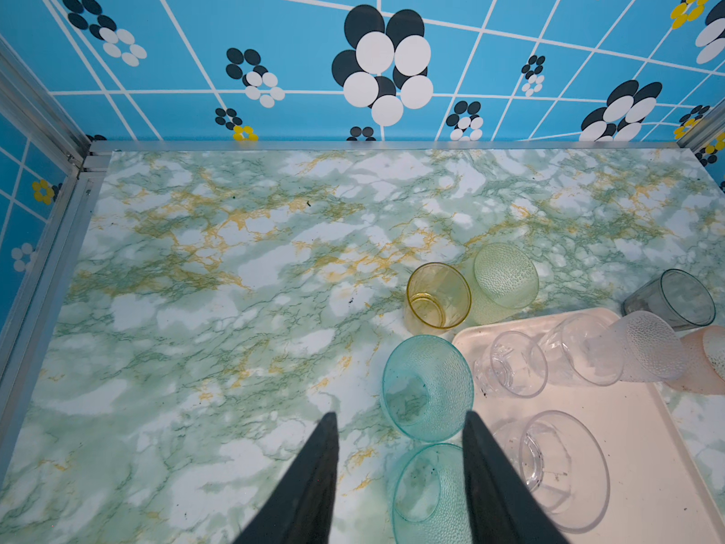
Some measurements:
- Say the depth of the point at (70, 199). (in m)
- 0.477 m, roughly.
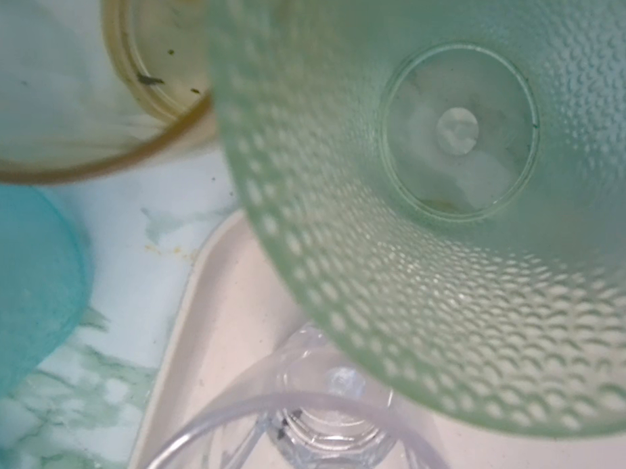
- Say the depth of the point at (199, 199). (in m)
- 0.153 m, roughly.
